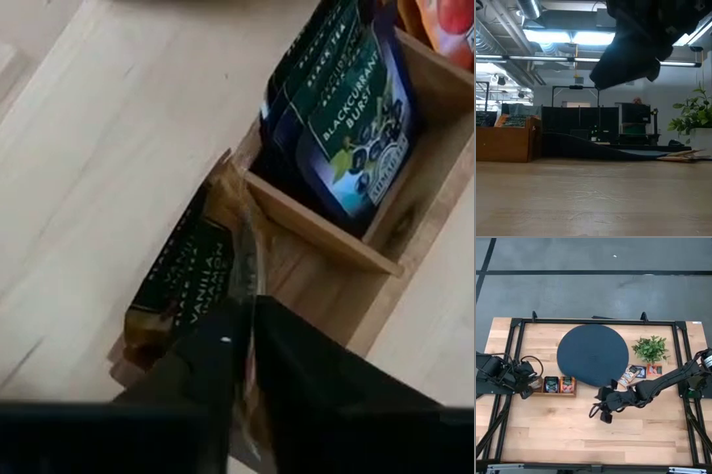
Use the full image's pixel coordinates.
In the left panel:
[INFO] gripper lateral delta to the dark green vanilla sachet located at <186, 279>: Left by 1.2 cm
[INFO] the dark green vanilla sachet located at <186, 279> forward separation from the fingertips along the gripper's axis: 1.8 cm
